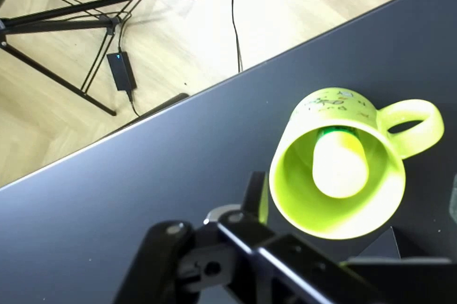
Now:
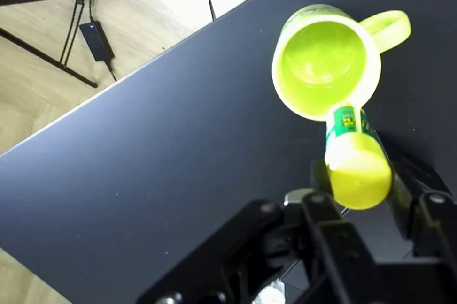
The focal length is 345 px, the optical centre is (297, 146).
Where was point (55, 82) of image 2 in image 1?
[76, 106]
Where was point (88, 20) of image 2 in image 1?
[115, 50]
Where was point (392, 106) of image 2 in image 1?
[414, 201]
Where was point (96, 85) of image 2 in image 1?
[115, 113]
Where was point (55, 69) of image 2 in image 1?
[75, 95]
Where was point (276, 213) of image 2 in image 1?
on the gripper
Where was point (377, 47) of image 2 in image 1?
[399, 153]
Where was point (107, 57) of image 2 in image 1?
[129, 87]
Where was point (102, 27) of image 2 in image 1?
[128, 58]
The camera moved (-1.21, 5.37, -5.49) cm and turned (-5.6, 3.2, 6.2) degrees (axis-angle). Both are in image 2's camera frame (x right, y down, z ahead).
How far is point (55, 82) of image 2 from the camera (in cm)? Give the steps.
In image 1: (76, 106)
Lens distortion: small
Corrected for the turn = (76, 106) rotated by (5.6, -3.2, -6.2) degrees = (39, 96)
Shift in x = 39 - 55 = -16 px
Pixels from centre = 39 - 297 = -258 px
Depth = (focal length * move right - pixels from centre * move ahead) / shift = (345 * (-1.21) - (-258) * (-5.49)) / (-16) = (-417.45 - 1416.42) / (-16) = -1833.87 / (-16) = 114.6 cm
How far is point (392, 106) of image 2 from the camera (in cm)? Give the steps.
In image 1: (414, 201)
Lens distortion: small
Corrected for the turn = (414, 201) rotated by (5.6, -3.2, -6.2) degrees = (395, 155)
Shift in y = 155 - 106 = 49 px
Pixels from centre = 155 - 146 = 9 px
Depth = (focal length * move down - pixels from centre * move ahead) / shift = (345 * 5.37 - 9 * (-5.49)) / 49 = (1852.65 - (-49.41)) / 49 = 1902.06 / 49 = 38.8 cm
